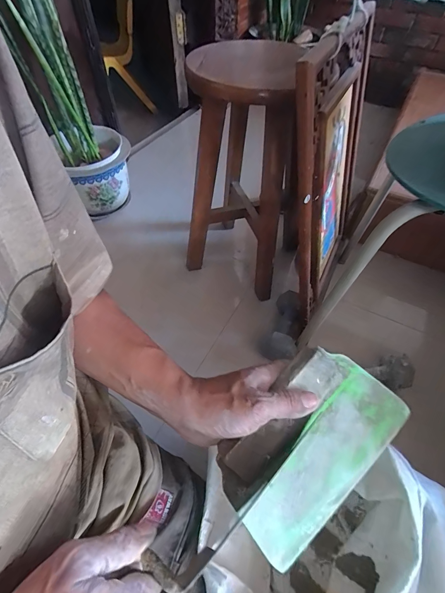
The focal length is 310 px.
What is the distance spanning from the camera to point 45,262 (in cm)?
22.1

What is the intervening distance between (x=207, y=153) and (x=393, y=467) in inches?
25.45

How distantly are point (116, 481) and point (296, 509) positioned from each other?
7.47 inches

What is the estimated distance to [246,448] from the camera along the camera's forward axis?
0.908ft

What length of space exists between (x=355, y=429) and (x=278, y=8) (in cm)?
203.9

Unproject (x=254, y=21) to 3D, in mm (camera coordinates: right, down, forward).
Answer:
(169, -1453, 1615)

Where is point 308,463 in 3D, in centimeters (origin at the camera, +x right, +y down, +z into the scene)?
(8.7, 16.7, 30.6)

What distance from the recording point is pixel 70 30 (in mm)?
941

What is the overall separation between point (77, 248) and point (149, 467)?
0.264 m

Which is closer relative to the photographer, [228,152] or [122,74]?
[228,152]

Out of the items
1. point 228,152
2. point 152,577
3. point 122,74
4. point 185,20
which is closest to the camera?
point 152,577

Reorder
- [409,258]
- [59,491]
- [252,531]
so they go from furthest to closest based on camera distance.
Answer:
1. [409,258]
2. [252,531]
3. [59,491]

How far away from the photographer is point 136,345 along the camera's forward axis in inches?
11.56

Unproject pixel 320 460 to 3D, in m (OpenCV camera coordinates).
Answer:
(0.100, 0.167, 0.309)

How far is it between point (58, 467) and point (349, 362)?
0.286 m

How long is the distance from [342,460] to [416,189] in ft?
1.162

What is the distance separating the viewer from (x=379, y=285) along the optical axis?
3.515 ft

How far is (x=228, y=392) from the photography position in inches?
10.49

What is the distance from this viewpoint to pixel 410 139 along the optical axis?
53.7 cm

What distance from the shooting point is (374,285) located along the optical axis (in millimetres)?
1083

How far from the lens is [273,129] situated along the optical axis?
0.555 meters

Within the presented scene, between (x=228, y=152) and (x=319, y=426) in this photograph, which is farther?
(x=228, y=152)

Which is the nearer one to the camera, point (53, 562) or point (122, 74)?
point (53, 562)
